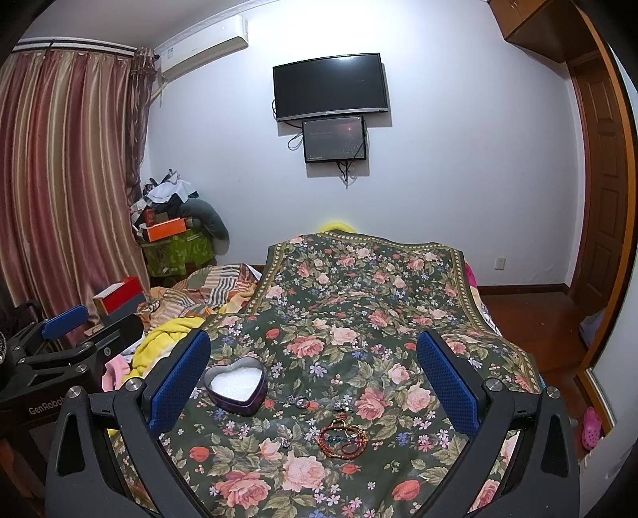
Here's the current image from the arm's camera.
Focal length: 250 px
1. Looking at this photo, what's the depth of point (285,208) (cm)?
163.6 cm
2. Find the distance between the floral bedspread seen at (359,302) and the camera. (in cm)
57.8 cm
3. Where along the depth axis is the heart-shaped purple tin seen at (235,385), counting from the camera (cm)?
31.8 cm
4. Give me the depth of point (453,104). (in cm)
111.3 cm
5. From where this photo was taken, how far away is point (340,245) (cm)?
91.1 cm
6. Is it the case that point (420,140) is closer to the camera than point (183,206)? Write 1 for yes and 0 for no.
1
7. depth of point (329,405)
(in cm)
31.1 cm
